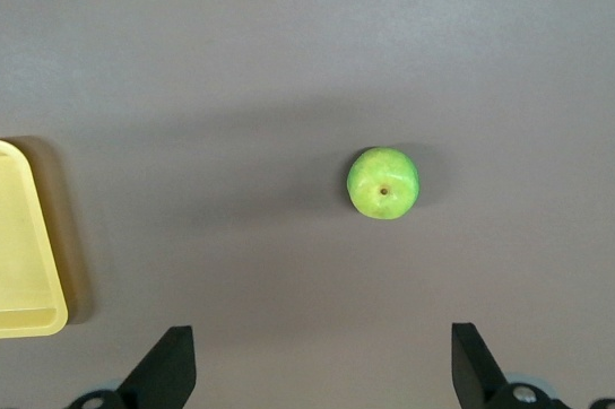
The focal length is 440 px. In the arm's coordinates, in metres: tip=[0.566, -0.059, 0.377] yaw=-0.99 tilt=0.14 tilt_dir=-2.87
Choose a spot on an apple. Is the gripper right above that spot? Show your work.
Apple: at (383, 180)
Going straight down, the gripper lands at: (352, 146)
Error right in the picture ≈ 0.036 m
Error up in the picture ≈ -0.025 m
Picture right, in the arm's axes = (cos(yaw), sin(yaw)) = (cos(-0.99), sin(-0.99)) = (0.549, -0.836)
Picture up, in the arm's axes = (-sin(yaw), cos(yaw)) = (0.836, 0.549)
Move = error right * picture right + error up * picture up = 0.036 * (0.549, -0.836) + (-0.025) * (0.836, 0.549) = (-0.001, -0.044) m
Goal = tip + move = (0.566, -0.059) + (-0.001, -0.044) = (0.565, -0.103) m
Length of the move = sqrt((-0.001)^2 + (-0.044)^2) = 0.044 m
Lined up (within 0.02 m)? 0.044 >= 0.02, so no
